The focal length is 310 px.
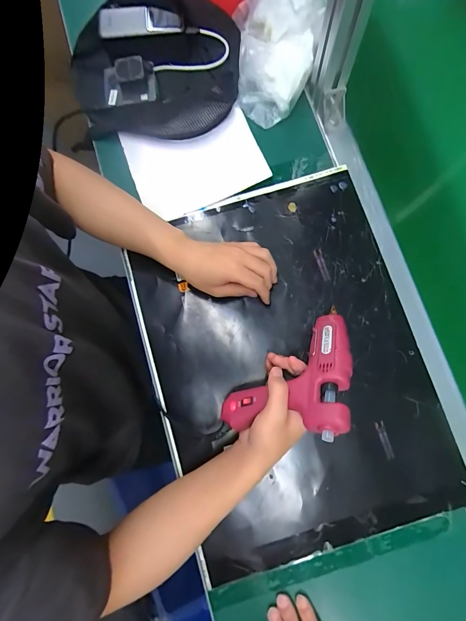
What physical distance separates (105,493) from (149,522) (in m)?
0.493

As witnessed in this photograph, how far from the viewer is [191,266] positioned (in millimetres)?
402

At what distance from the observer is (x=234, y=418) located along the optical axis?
356 mm

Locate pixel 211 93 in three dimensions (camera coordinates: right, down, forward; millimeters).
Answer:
(-32, -343, 502)

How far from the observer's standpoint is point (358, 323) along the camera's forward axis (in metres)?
0.426

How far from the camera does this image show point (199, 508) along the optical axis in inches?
13.66

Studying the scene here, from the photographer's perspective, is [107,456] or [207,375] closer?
[207,375]

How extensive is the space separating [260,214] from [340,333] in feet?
0.731

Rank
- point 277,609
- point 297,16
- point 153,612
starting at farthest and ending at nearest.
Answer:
point 153,612 → point 297,16 → point 277,609

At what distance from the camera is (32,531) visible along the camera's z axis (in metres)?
0.288

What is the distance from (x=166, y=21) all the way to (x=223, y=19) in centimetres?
9.1

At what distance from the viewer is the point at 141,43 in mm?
492

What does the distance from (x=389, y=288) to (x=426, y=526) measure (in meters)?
0.314

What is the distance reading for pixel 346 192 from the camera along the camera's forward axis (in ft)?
1.525

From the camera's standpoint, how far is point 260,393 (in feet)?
1.161

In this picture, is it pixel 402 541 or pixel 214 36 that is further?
pixel 214 36

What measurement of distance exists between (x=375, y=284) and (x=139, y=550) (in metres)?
0.442

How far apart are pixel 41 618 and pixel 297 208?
1.766 feet

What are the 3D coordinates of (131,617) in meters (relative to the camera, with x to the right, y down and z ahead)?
(-0.207, 0.633, 0.631)

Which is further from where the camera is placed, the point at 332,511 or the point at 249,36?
the point at 249,36

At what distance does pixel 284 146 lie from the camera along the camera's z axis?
485mm

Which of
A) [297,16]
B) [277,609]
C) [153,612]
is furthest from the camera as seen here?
[153,612]

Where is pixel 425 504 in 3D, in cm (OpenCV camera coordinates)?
(25.0, 25.3, 37.7)
